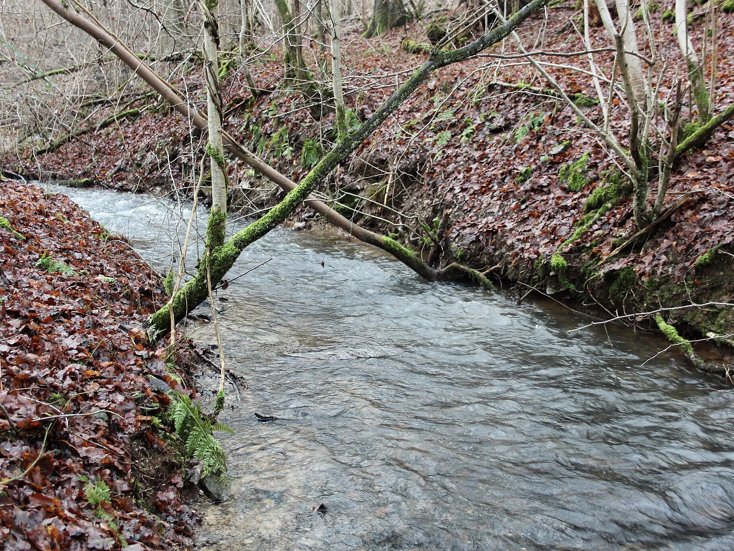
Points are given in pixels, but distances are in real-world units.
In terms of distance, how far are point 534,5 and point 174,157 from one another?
14.4 metres

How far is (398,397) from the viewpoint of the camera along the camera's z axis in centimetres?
572

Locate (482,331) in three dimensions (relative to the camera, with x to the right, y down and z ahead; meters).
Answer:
(1.66, 0.80, 7.63)

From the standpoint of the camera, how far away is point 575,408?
18.0 ft

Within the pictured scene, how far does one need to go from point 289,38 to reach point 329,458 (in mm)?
12554

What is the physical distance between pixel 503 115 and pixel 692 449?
8.52 m

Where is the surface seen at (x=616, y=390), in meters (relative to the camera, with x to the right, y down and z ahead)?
(2.76, 1.27, 5.85)

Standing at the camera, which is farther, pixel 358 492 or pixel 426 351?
pixel 426 351

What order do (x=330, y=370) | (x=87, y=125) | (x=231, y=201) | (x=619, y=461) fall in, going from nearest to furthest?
(x=619, y=461) → (x=330, y=370) → (x=231, y=201) → (x=87, y=125)

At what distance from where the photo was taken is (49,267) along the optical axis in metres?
6.11

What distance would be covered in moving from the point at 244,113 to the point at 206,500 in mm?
15239

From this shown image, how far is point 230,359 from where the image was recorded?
6565mm

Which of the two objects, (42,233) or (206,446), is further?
(42,233)

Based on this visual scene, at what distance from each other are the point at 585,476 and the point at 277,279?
6.84 m

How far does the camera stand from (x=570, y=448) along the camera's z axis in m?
4.79

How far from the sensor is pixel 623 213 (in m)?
8.00

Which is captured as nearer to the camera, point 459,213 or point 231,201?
point 459,213

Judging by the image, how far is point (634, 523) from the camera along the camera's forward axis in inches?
152

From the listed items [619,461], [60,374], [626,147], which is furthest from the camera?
[626,147]

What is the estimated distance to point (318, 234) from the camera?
1320 centimetres

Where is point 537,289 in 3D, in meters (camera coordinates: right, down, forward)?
(2.74, 0.23, 8.49)

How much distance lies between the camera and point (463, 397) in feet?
18.8

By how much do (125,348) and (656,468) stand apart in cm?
474
